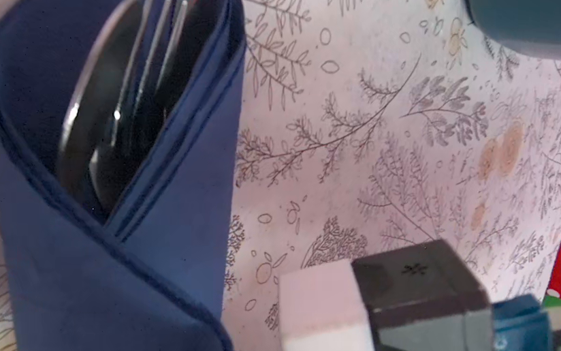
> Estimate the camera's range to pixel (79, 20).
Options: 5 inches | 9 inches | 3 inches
5 inches
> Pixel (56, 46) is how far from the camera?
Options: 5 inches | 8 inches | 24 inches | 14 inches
5 inches
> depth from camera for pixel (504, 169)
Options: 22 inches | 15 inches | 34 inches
15 inches
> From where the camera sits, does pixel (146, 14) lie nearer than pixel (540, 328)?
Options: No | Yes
No
